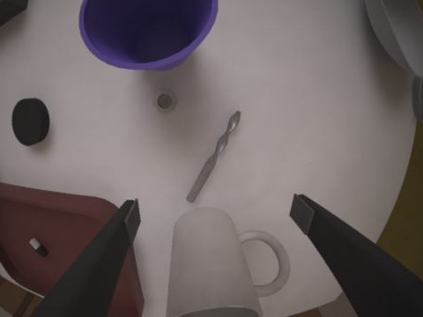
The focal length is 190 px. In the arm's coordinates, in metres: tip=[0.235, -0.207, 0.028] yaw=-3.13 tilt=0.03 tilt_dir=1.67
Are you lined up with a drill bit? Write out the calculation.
Drill bit: pixel (213, 158)
Spot straight below the gripper: (204, 157)
Gap right in the picture ≈ 0.007 m
Gap up in the picture ≈ 0.001 m
Picture right, in the arm's axes = (cos(yaw), sin(yaw)) = (cos(-3.13), sin(-3.13)) = (-1.000, -0.012)
Picture up, in the arm's axes = (-sin(yaw), cos(yaw)) = (0.012, -1.000)
Move = gap right × picture right + gap up × picture up = 0.007 × (-1.000, -0.012) + 0.001 × (0.012, -1.000) = (-0.007, -0.001) m
New position = tip + move = (0.235, -0.207) + (-0.007, -0.001) = (0.228, -0.208) m
Distance to move = √((-0.007)² + (-0.001)²) = 0.007 m
Lined up (within 0.02 m)? 0.007 < 0.02, so yes
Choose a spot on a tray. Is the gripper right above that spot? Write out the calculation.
Tray: pixel (49, 232)
Spot straight below the gripper: (204, 157)
Gap right in the picture ≈ -0.214 m
Gap up in the picture ≈ -0.109 m
Picture right, in the arm's axes = (cos(yaw), sin(yaw)) = (cos(-3.13), sin(-3.13)) = (-1.000, -0.012)
Picture up, in the arm's axes = (-sin(yaw), cos(yaw)) = (0.012, -1.000)
Move = gap right × picture right + gap up × picture up = -0.214 × (-1.000, -0.012) + (-0.109) × (0.012, -1.000) = (0.213, 0.112) m
New position = tip + move = (0.235, -0.207) + (0.213, 0.112) = (0.448, -0.095) m
Distance to move = √(0.213² + 0.112²) = 0.241 m
Lined up (within 0.02 m)? 0.241 ≥ 0.02, so no
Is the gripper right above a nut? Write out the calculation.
Nut: pixel (156, 101)
Spot straight below the gripper: (204, 157)
Gap right in the picture ≈ -0.042 m
Gap up in the picture ≈ 0.052 m
Picture right, in the arm's axes = (cos(yaw), sin(yaw)) = (cos(-3.13), sin(-3.13)) = (-1.000, -0.012)
Picture up, in the arm's axes = (-sin(yaw), cos(yaw)) = (0.012, -1.000)
Move = gap right × picture right + gap up × picture up = -0.042 × (-1.000, -0.012) + 0.052 × (0.012, -1.000) = (0.043, -0.051) m
New position = tip + move = (0.235, -0.207) + (0.043, -0.051) = (0.278, -0.258) m
Distance to move = √(0.043² + (-0.051)²) = 0.067 m
Lined up (within 0.02 m)? 0.067 ≥ 0.02, so no
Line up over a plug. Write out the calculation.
Plug: pixel (39, 248)
Spot straight below the gripper: (204, 157)
Gap right in the picture ≈ -0.245 m
Gap up in the picture ≈ -0.140 m
Picture right, in the arm's axes = (cos(yaw), sin(yaw)) = (cos(-3.13), sin(-3.13)) = (-1.000, -0.012)
Picture up, in the arm's axes = (-sin(yaw), cos(yaw)) = (0.012, -1.000)
Move = gap right × picture right + gap up × picture up = -0.245 × (-1.000, -0.012) + (-0.140) × (0.012, -1.000) = (0.243, 0.143) m
New position = tip + move = (0.235, -0.207) + (0.243, 0.143) = (0.478, -0.064) m
Distance to move = √(0.243² + 0.143²) = 0.282 m
Lined up already (within 0.02 m)? 0.282 ≥ 0.02, so no
